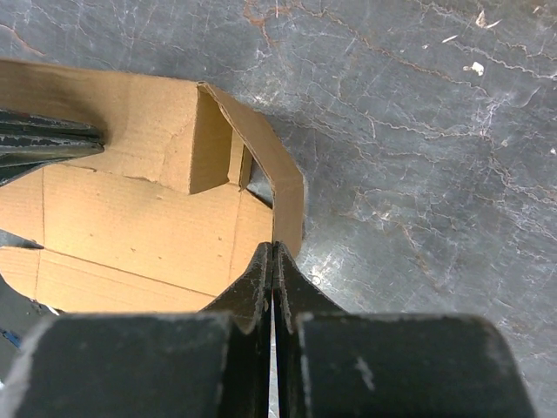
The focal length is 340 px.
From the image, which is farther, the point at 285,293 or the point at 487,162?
the point at 487,162

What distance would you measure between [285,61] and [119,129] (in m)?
0.113

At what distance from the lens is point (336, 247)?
23.4 cm

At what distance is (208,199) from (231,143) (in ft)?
0.200

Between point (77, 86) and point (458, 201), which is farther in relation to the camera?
point (458, 201)

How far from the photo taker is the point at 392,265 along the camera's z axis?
0.228m

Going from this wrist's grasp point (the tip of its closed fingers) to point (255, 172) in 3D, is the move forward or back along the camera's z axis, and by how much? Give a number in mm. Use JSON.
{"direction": "forward", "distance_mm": 86}

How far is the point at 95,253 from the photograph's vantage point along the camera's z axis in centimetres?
27.3

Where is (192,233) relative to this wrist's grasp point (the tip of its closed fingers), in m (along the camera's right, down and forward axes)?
(-0.059, 0.000, 0.100)

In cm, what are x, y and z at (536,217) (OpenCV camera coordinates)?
(15.6, 0.5, 20.2)

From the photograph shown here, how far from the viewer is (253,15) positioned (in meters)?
0.214

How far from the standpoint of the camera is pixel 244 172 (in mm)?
218

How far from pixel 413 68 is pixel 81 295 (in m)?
0.304

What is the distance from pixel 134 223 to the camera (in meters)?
0.257

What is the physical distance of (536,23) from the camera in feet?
0.596

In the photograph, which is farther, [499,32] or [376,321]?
[499,32]

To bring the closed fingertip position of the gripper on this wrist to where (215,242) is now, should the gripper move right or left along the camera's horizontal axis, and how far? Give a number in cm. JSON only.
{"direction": "left", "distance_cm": 4.2}

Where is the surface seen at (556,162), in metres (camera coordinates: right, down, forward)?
(0.161, -0.027, 0.193)

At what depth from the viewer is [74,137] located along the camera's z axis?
0.498ft

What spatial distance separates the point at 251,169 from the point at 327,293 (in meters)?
0.103

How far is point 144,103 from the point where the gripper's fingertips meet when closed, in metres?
0.087

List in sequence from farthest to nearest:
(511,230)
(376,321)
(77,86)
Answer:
(511,230)
(77,86)
(376,321)

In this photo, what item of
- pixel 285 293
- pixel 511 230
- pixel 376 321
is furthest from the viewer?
pixel 511 230

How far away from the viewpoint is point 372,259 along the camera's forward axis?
230 mm

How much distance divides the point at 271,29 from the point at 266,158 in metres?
0.105

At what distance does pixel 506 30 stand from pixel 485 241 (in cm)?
12.2

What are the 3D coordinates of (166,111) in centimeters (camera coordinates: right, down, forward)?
(-4.9, -4.3, 15.0)
